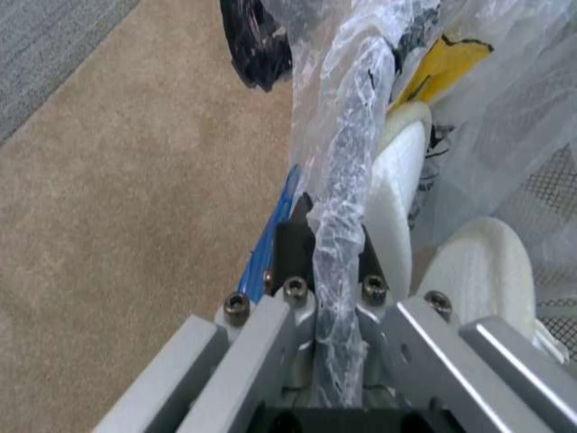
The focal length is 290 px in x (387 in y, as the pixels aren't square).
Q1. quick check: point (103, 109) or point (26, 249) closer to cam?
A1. point (26, 249)

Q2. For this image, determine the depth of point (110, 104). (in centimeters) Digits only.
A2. 49.6

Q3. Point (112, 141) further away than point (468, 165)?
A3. yes

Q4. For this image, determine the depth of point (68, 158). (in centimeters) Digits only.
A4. 43.9

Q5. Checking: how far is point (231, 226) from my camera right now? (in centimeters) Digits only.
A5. 44.5

